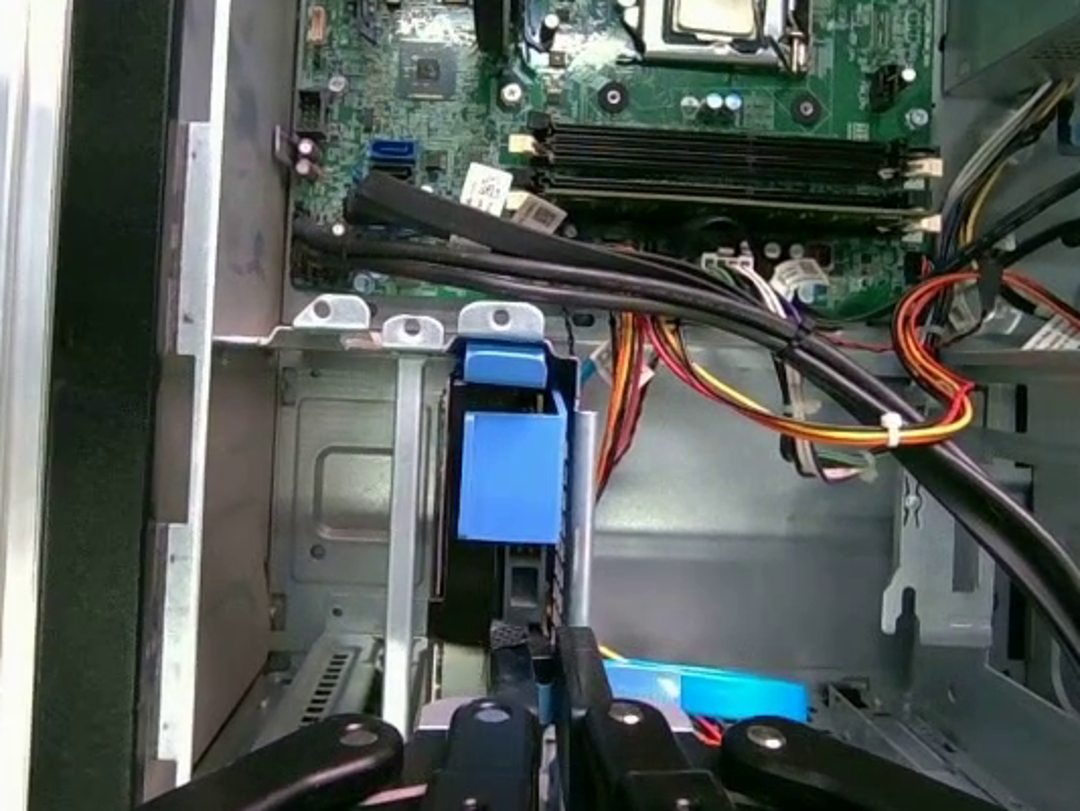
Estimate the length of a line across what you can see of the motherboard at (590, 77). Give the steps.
True size ≈ 24.5 cm
Endpoints: (301, 75), (933, 81)
Apparent size = √((933 - 301)² + (81 - 75)²) = 632 px
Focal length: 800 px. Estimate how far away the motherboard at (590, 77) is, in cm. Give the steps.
Depth = focal length · true size / apparent size = 800 · 24.5 / 632 = 31.0 cm
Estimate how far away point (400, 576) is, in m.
0.16
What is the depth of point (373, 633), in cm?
31.1
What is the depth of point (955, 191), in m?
0.30
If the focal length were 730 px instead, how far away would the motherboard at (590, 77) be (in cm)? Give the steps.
Depth = focal length · true size / apparent size = 730 · 24.5 / 632 = 28.3 cm
